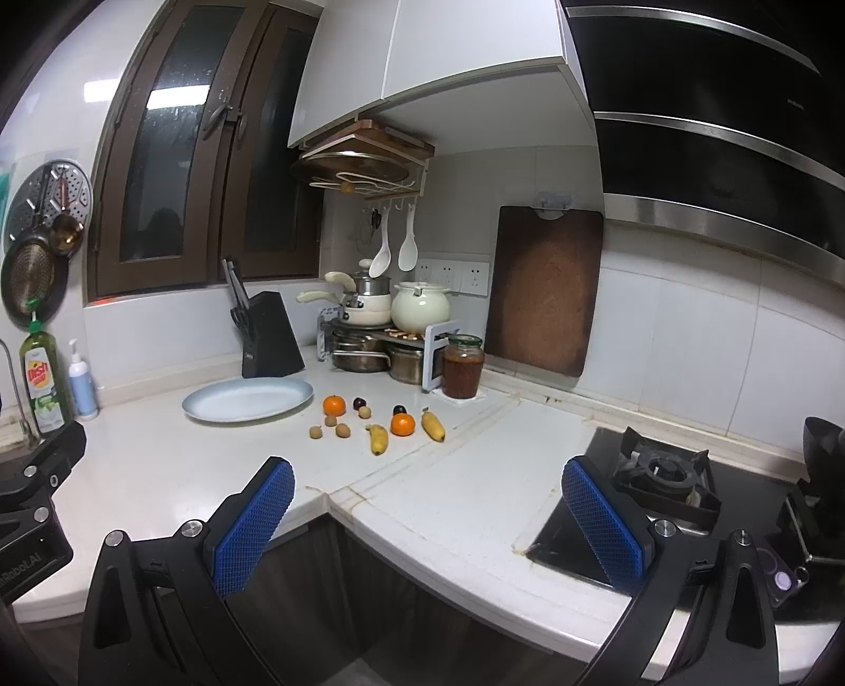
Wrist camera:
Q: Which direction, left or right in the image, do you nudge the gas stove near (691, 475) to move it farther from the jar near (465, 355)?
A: right
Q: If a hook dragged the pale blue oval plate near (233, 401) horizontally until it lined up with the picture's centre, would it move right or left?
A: right
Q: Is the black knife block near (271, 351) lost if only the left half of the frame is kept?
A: no
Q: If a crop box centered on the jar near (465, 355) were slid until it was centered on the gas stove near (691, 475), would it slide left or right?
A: right
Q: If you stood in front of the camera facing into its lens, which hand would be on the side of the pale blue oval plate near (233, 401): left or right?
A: right
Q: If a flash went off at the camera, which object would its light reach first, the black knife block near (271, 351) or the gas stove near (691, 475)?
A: the gas stove
